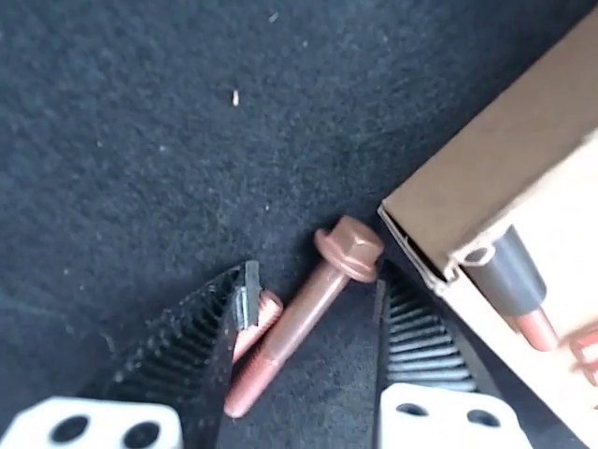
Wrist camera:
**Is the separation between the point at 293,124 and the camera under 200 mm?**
Yes.

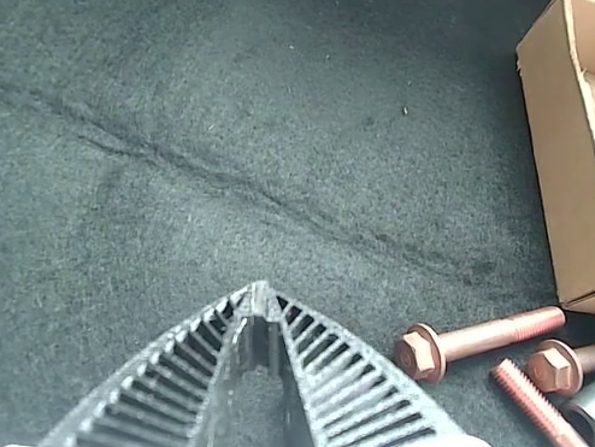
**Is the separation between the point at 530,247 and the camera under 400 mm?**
Yes.

